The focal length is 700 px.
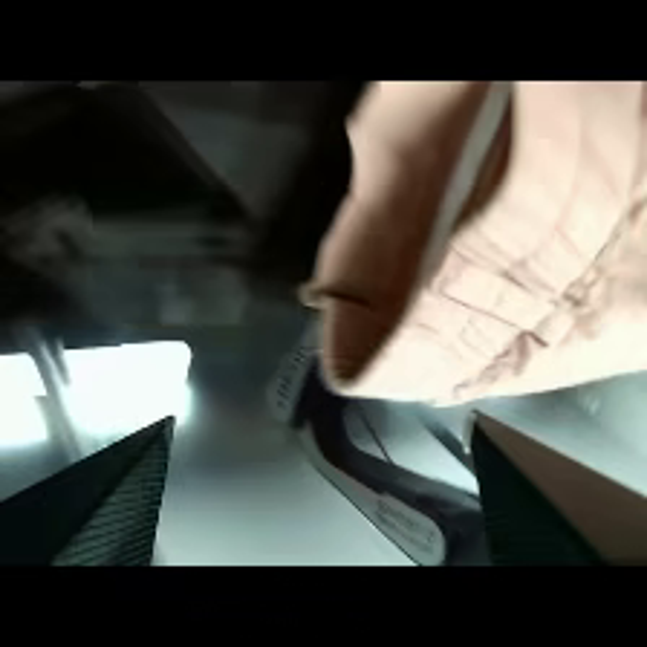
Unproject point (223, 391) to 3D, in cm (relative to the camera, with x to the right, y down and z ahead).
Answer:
(-2.1, 1.6, 19.1)

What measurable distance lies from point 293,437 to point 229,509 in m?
0.031

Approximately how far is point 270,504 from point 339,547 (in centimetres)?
5.3

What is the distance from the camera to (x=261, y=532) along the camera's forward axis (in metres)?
0.236

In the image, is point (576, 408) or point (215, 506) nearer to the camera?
point (215, 506)

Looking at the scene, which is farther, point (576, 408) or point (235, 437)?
point (576, 408)

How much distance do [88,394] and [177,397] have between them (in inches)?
0.96

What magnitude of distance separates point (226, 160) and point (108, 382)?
61mm

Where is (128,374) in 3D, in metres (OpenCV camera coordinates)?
(-0.043, 0.010, 0.171)

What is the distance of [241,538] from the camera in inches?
9.11

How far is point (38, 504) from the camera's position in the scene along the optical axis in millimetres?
83

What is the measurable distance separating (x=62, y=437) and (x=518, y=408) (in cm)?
18.7

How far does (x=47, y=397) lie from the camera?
16.2 centimetres

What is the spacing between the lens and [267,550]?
0.243 m

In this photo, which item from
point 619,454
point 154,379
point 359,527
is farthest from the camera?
point 619,454

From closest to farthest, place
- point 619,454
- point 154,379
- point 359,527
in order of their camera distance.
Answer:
1. point 154,379
2. point 359,527
3. point 619,454

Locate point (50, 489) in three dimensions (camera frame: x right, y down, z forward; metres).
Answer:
(-0.032, 0.019, 0.087)

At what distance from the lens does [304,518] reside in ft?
0.804

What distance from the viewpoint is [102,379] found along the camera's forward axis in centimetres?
16.7

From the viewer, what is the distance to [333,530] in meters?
0.259

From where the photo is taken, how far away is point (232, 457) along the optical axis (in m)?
0.207

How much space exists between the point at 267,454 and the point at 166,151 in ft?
0.344

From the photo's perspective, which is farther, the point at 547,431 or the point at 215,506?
the point at 547,431
